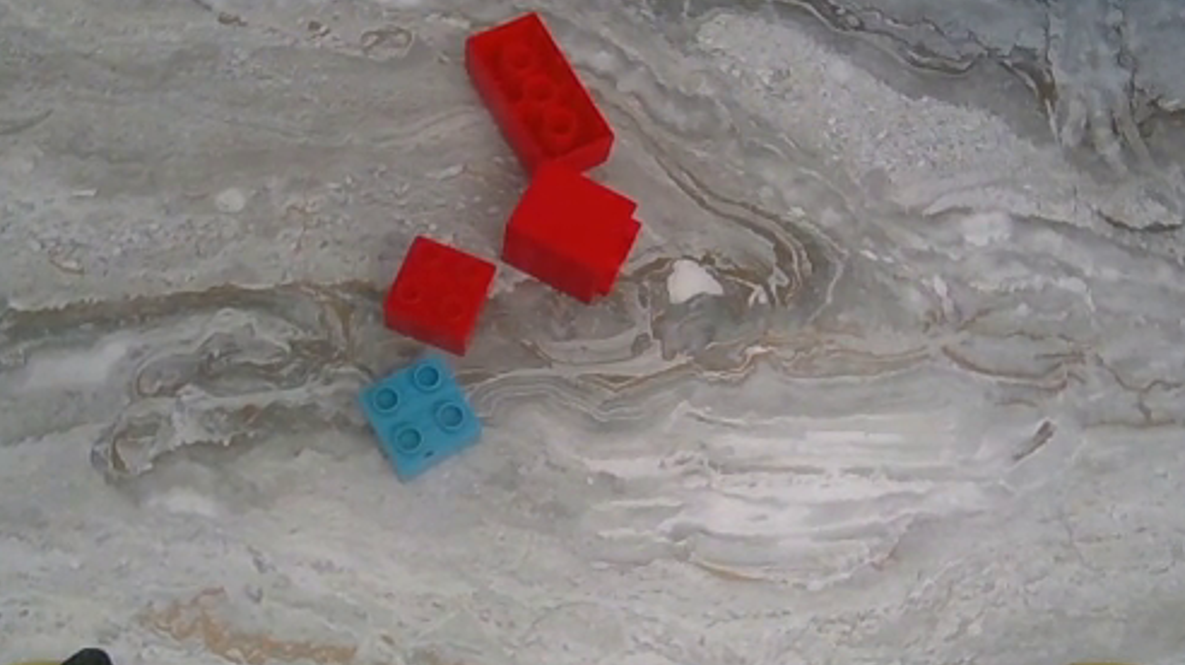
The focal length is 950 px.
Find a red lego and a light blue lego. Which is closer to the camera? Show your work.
Red lego: pixel (533, 92), depth ≈ 36.7 cm
Light blue lego: pixel (420, 418), depth ≈ 32.2 cm
Depths: 32.2 < 36.7
Closer to the camera: light blue lego
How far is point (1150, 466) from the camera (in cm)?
37.2
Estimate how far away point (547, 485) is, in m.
0.340
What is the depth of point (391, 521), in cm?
32.9
